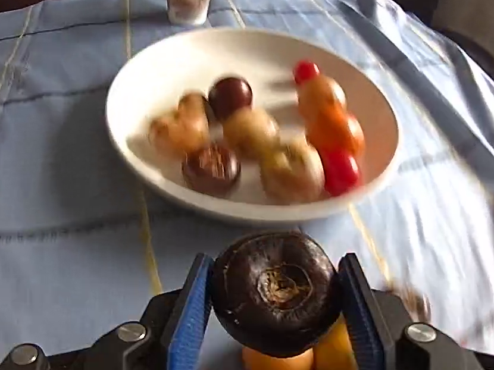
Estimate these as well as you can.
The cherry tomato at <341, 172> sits 263 millimetres from the camera.
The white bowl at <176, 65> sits 350 millimetres from the camera.
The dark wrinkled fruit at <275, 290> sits 104 millimetres from the camera.
